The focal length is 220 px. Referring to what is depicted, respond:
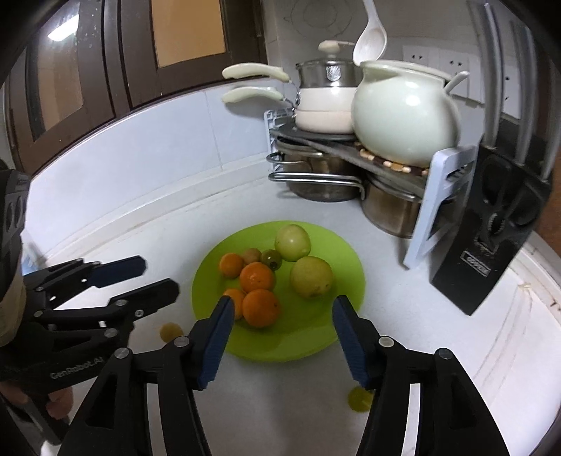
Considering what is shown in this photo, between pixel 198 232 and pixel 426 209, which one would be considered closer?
pixel 426 209

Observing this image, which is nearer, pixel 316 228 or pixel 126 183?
pixel 316 228

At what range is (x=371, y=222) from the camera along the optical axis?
1.170ft

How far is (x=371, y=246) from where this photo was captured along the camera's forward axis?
31.5 centimetres

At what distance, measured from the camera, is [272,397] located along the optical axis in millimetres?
171

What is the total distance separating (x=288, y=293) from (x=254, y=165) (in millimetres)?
358

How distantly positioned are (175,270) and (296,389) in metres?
0.255

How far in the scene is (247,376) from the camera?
0.622ft

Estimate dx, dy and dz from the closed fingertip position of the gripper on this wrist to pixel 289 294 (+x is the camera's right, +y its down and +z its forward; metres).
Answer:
(0.006, 0.029, 0.132)

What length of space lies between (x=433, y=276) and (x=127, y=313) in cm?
34.5

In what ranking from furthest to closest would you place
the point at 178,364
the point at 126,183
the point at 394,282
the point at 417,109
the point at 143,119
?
the point at 126,183 > the point at 143,119 > the point at 394,282 > the point at 417,109 > the point at 178,364

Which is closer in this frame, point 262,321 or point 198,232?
point 262,321

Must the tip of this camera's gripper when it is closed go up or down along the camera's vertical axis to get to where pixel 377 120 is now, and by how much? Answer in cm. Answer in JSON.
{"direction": "up", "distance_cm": 17.6}

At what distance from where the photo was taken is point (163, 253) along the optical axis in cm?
35.2

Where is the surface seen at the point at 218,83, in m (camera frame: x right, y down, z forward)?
(-0.160, -0.386, 0.411)

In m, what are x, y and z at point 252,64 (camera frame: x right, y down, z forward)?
(-0.058, -0.331, 0.303)

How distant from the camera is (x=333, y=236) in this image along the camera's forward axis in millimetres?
310

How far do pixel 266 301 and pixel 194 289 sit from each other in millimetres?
108

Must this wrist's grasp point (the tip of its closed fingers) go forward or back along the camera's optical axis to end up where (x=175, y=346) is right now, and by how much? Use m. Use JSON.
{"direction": "back", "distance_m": 0.059}

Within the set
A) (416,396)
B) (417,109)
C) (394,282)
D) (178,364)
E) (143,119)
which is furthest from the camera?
(143,119)

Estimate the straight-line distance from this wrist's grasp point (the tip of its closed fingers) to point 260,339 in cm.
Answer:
11.0

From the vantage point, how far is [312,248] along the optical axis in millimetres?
313

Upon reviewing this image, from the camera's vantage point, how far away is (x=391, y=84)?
0.168 metres

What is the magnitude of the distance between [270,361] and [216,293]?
0.112 meters

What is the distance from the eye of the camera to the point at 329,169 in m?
0.364

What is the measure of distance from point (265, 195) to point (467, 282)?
1.353 feet

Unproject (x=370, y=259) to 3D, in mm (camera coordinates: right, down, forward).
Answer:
(126, 27, 297)
